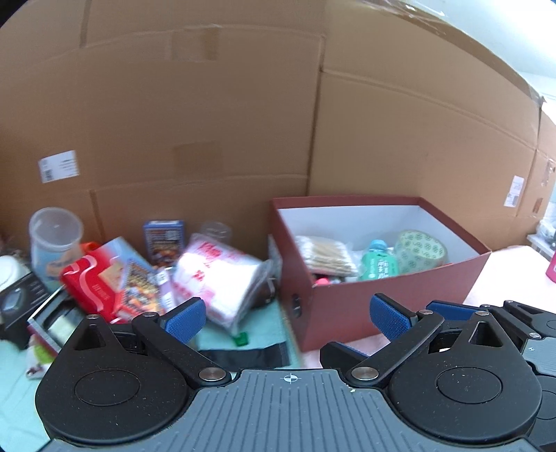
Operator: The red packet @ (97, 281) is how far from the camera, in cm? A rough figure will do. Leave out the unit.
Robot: 24
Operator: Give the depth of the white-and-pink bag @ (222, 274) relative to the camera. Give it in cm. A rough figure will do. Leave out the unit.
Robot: 29
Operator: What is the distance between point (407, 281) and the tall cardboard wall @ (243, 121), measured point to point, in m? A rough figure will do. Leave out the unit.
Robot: 0.28
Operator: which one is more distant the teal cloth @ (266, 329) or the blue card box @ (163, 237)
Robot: blue card box
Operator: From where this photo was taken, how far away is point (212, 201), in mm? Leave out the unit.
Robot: 368
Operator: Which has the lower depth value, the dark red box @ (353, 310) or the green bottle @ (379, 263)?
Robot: dark red box
